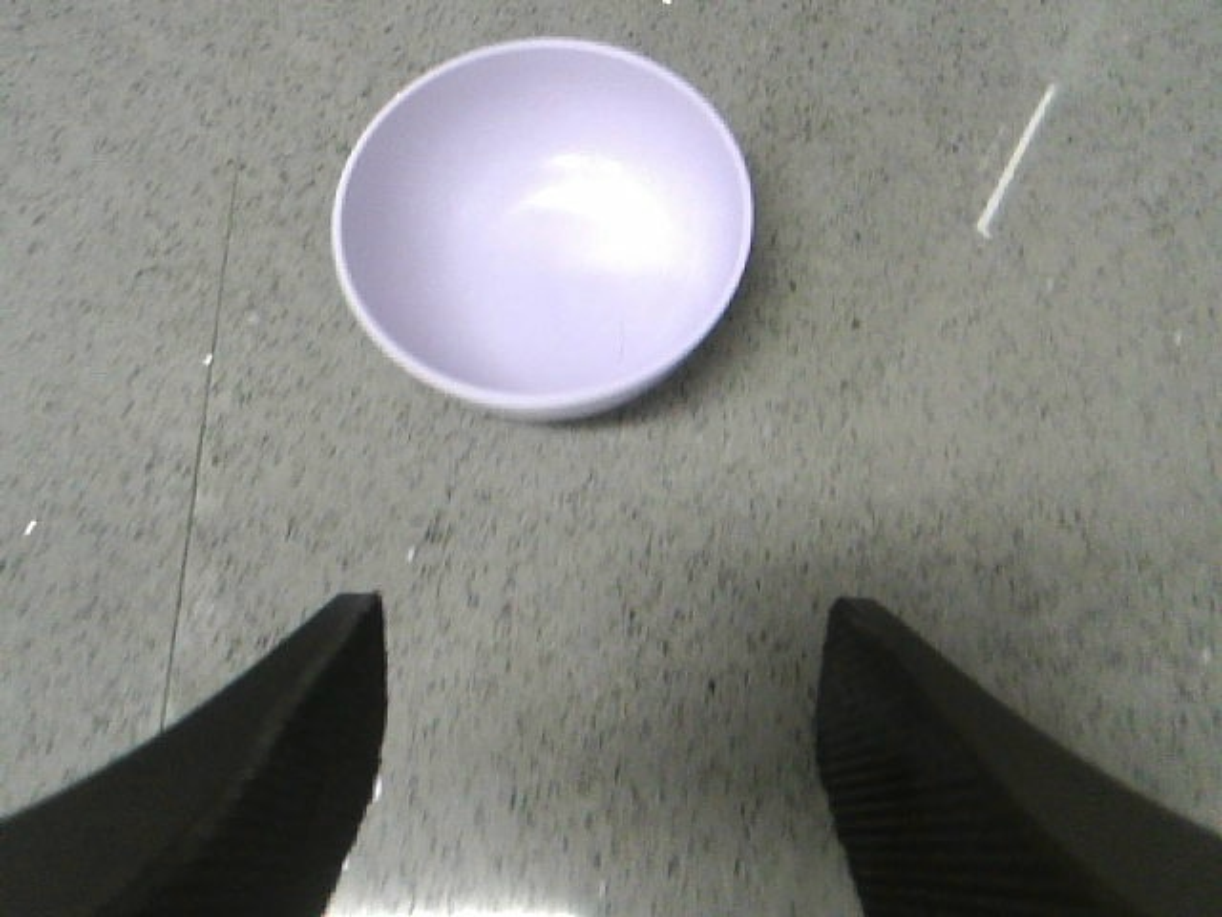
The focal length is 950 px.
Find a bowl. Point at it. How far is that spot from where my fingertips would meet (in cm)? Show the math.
Where the fingertips would meet: at (610, 664), depth ≈ 12.0 cm
Bowl: at (541, 220), depth ≈ 35.0 cm
Forward = object depth - fingertip depth = 35.0 - 12.0 = 23.0 cm
Right of the fingertips ≈ -2.6 cm
Down from the fingertips ≈ -10.7 cm
Distance = √(forward² + right² + down²) = √(23.0² + (-2.6)² + (-10.7)²) = 25.5 cm
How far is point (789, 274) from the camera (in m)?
0.36
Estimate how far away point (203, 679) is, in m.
0.31
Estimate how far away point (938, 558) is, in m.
0.32
